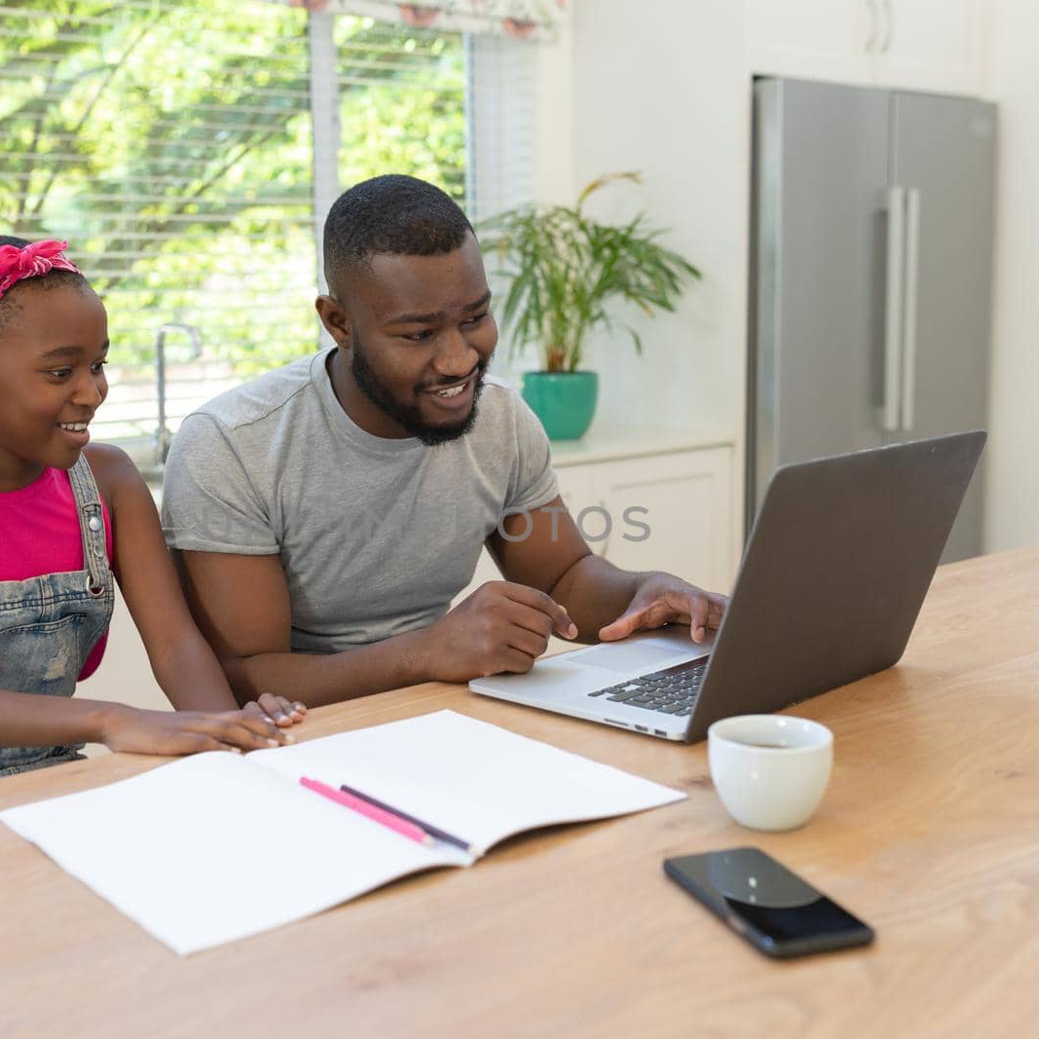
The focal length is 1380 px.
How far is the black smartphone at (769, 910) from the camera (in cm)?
80.2
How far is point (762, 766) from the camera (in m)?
0.918
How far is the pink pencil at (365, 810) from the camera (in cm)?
95.2
